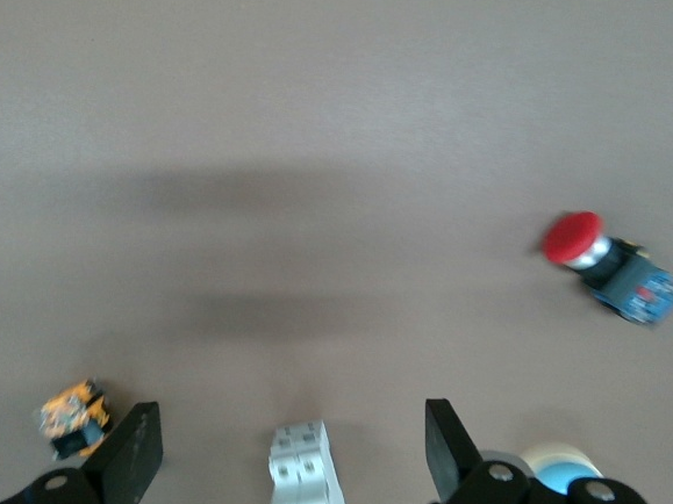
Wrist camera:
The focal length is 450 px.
tool tip to the red push button located at (610, 268) along axis:
10.7 cm
the red push button located at (610, 268) offset from gripper (L/R):
Right: 18.5 cm
gripper line to the red push button located at (610, 268), vertical (wrist cam):
Up: 3.3 cm
